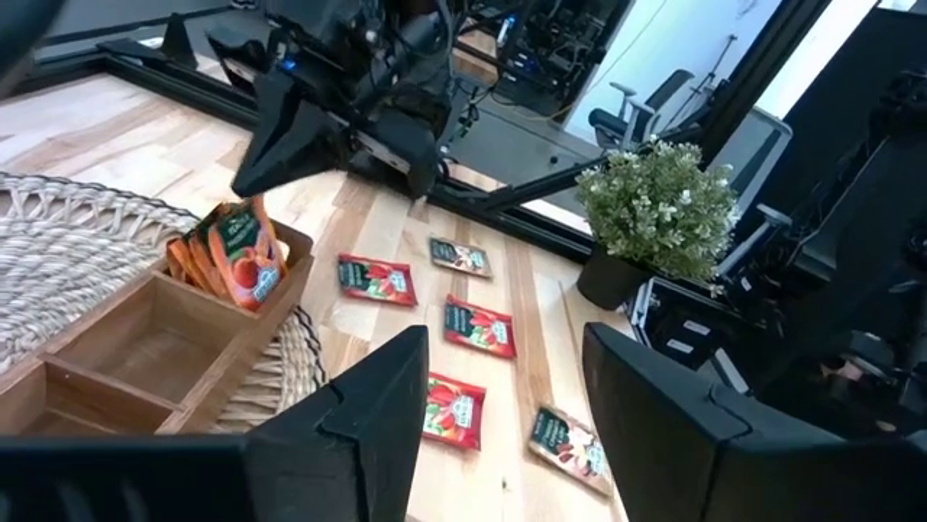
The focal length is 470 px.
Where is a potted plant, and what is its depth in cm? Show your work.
Location: (658, 202)
Opposite edges: (589, 224), (731, 226)
Apparent size = sqrt((731 - 589)^2 + (226 - 224)^2) = 142 px
Actual size ≈ 15.6 cm
Distance = focal length * actual size / apparent size = 470 * 15.6 / 142 = 51.6 cm
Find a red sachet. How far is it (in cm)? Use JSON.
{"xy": [455, 398], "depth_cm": 37.9}
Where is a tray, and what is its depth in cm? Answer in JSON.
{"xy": [139, 370], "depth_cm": 28.2}
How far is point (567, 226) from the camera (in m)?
0.751
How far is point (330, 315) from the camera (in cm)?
40.2
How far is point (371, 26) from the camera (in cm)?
29.1
